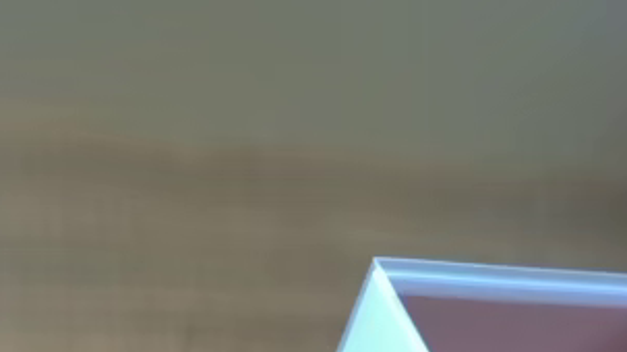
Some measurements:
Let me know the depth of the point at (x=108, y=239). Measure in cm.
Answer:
approx. 44.6cm
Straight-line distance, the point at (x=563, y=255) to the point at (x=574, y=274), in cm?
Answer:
approx. 2.7cm
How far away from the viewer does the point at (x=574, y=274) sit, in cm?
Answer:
approx. 56.8cm
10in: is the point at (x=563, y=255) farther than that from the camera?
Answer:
yes
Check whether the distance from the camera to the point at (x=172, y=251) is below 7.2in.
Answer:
no
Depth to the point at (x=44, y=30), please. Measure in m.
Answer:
approx. 0.559m
